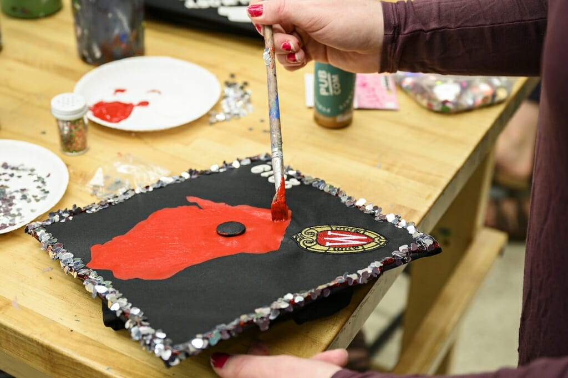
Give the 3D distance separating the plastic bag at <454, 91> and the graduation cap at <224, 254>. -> 14.8 in
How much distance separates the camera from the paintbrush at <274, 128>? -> 35.4 in
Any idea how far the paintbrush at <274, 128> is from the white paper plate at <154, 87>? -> 9.2 in
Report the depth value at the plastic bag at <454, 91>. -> 42.0 in
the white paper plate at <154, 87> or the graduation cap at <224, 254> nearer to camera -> The graduation cap
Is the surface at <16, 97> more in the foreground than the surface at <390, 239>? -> No
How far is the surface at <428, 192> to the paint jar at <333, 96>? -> 5.8 in
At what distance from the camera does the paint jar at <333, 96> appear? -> 39.7 in
